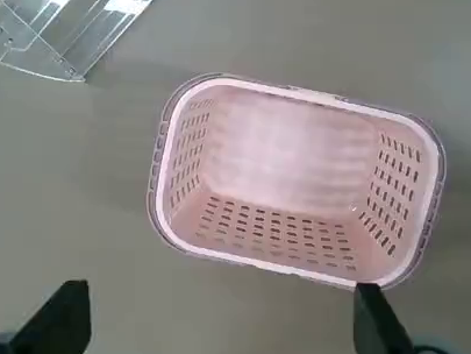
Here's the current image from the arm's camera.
Along the line the hand is pointing, how far ahead of the fingertips does the pink basket at pixel <292, 257> lie in metres?

0.351 m

Does the pink basket at pixel <292, 257> lie on the left-hand or right-hand side of the gripper?

Right

